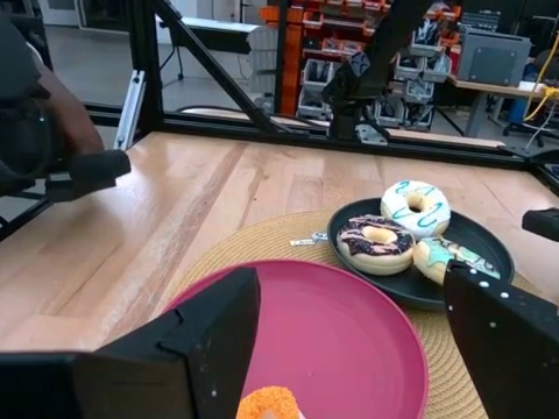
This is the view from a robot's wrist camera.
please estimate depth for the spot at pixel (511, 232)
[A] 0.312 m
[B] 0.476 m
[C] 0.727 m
B

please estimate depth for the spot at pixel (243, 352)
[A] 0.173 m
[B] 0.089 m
B

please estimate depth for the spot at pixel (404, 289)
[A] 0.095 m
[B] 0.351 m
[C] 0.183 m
B

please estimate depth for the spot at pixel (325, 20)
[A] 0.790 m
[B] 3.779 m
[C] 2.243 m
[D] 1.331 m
C

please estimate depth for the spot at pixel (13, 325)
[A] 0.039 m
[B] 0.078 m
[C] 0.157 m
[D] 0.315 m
D

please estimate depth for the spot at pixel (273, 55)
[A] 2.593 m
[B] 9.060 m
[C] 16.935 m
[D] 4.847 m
A

